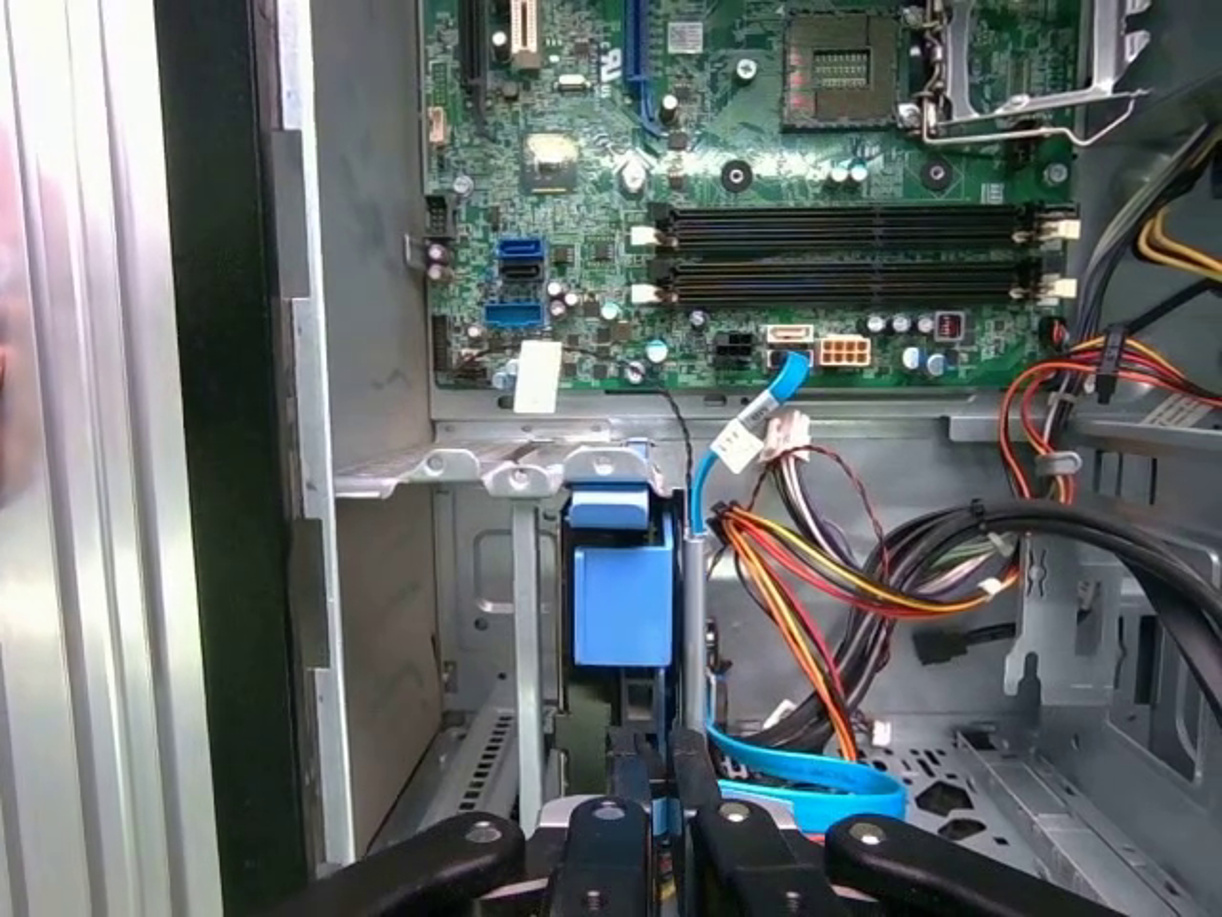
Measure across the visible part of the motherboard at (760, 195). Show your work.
Real span ≈ 24.3 cm
Opposite edges: (428, 195), (1070, 195)
Span in the image = 1070 - 428 = 642 px
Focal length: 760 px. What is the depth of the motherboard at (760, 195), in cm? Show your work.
Distance from the camera = focal length * real span / span in the image = 760 * 24.3 / 642 = 28.8 cm
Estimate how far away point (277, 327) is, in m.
0.147
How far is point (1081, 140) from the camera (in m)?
0.270
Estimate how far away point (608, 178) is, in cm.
28.9
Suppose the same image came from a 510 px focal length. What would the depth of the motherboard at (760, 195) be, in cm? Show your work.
Distance from the camera = focal length * real span / span in the image = 510 * 24.3 / 642 = 19.3 cm
